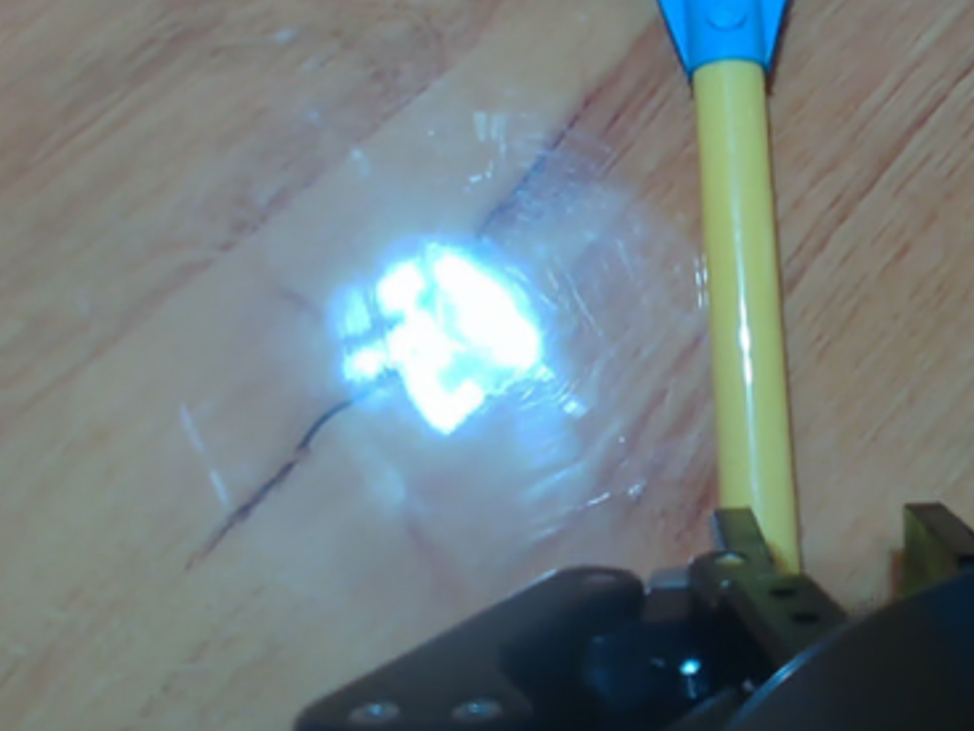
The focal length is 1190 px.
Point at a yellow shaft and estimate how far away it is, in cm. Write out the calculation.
Pixel: (739, 229)
Endpoints: (709, 320), (778, 314)
Size in pixels = √((778 - 709)² + (320 - 314)²) = 69 px
True size ≈ 1.8 cm
Depth = focal length · true size / size in pixels = 1190 · 1.8 / 69 = 31.0 cm
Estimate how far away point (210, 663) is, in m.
0.313
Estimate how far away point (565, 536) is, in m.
0.319
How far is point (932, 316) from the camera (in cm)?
32.9
